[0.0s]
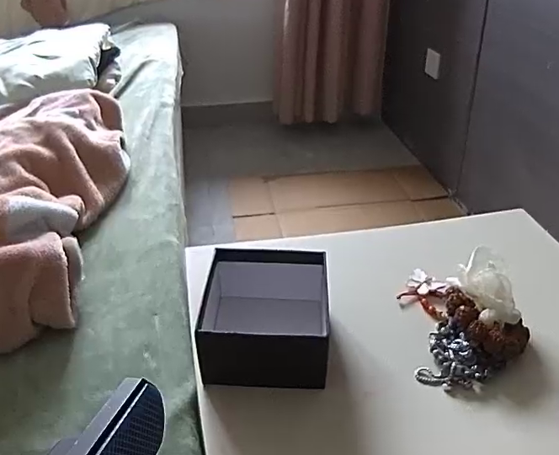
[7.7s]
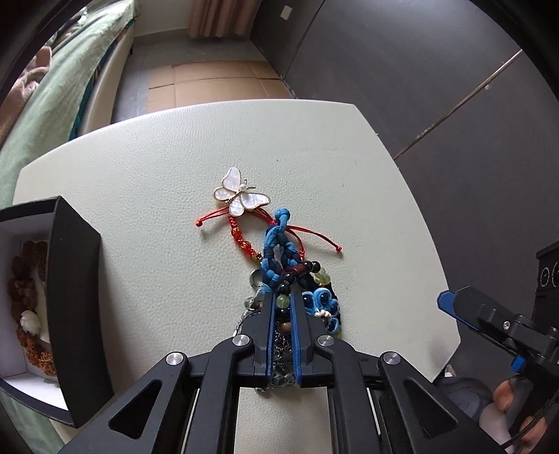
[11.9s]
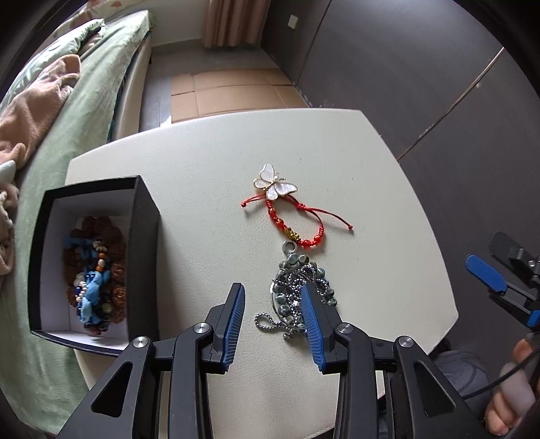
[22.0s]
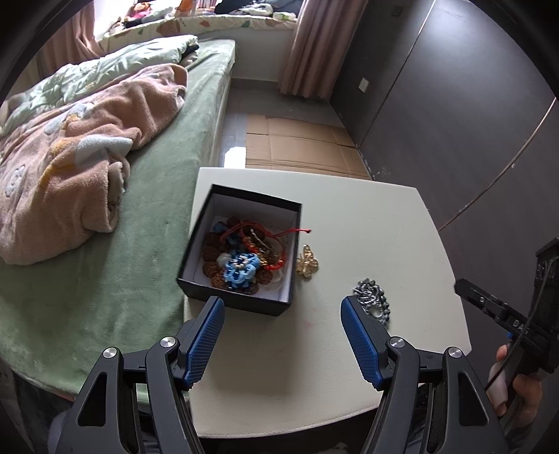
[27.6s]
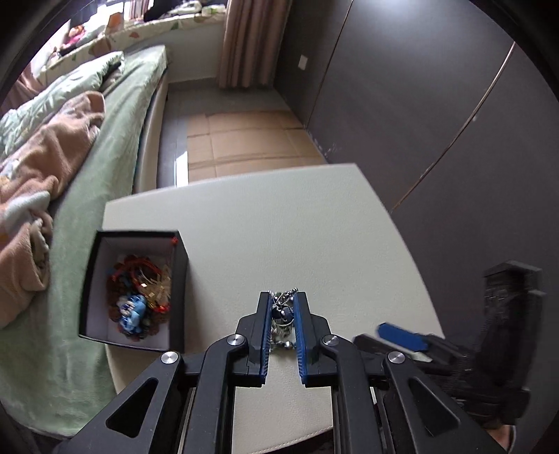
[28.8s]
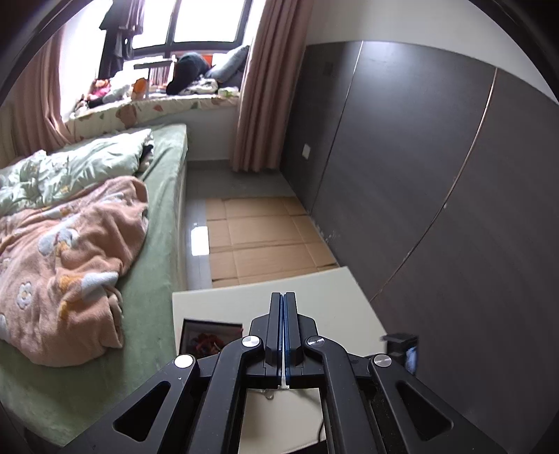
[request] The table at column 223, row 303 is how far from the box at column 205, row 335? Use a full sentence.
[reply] The 3D distance between the box at column 205, row 335 and the table at column 223, row 303 comes to 8.9 cm.
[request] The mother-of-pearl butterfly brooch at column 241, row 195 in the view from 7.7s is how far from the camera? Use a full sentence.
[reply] Along the camera's viewing axis, the mother-of-pearl butterfly brooch at column 241, row 195 in the view from 7.7s is 14.9 cm out.
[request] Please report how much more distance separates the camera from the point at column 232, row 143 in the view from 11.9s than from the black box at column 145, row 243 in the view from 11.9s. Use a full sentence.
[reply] The front-to-back separation from the black box at column 145, row 243 in the view from 11.9s back to the point at column 232, row 143 in the view from 11.9s is 7.8 cm.
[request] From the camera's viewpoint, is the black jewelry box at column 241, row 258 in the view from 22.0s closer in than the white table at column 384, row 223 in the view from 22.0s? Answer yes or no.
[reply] Yes
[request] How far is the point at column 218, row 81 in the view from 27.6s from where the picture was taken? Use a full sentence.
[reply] Measured from the camera, the point at column 218, row 81 in the view from 27.6s is 115.0 cm away.
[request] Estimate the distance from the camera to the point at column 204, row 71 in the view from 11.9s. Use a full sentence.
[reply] The photo places the point at column 204, row 71 in the view from 11.9s at a depth of 89.4 cm.
